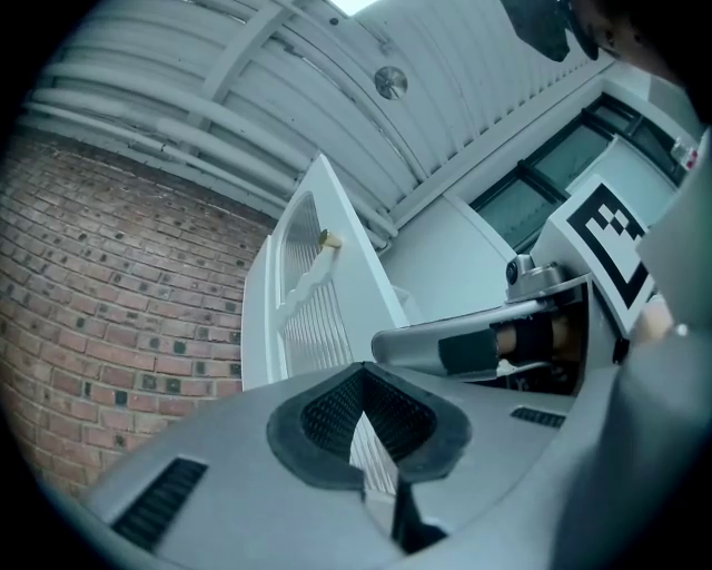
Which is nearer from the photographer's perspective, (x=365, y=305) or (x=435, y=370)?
(x=435, y=370)

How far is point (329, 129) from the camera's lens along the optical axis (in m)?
0.96

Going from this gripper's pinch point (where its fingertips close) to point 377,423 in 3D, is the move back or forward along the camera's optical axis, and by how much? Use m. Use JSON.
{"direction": "back", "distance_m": 0.026}

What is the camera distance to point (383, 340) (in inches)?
4.02

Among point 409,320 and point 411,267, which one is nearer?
point 409,320

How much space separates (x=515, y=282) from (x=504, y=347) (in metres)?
0.06

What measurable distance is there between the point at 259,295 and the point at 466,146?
2147 millimetres

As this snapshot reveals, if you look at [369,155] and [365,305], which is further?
[369,155]

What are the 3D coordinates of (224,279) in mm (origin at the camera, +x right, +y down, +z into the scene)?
(-548, -12, 578)

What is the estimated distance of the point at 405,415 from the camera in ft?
0.22

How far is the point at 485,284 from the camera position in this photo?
3.561 feet

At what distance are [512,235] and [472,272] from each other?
0.79 metres

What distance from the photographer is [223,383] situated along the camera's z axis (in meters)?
0.39

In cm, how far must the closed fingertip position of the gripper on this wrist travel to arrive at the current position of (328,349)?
8.5

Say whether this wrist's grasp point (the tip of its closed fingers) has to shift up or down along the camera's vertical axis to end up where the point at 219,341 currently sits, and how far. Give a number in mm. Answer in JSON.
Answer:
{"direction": "down", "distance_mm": 143}

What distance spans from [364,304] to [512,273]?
122 mm

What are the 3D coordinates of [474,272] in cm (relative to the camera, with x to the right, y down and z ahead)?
(90.1, -8.4, 116.0)

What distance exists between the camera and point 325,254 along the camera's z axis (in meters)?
0.20

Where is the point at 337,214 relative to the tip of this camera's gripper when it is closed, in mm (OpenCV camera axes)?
(-35, -141, 95)

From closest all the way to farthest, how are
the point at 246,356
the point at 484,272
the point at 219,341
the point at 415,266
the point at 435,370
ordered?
the point at 435,370 < the point at 246,356 < the point at 219,341 < the point at 484,272 < the point at 415,266

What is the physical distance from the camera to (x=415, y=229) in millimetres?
1607

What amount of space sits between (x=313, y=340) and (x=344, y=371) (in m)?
0.13

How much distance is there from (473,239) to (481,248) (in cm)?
10.4

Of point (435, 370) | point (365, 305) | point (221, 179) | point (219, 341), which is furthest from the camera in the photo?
point (221, 179)

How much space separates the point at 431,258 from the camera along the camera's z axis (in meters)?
1.43

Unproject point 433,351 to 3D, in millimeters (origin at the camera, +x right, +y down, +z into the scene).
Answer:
(39, 36, 80)

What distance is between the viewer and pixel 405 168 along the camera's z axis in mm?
1391
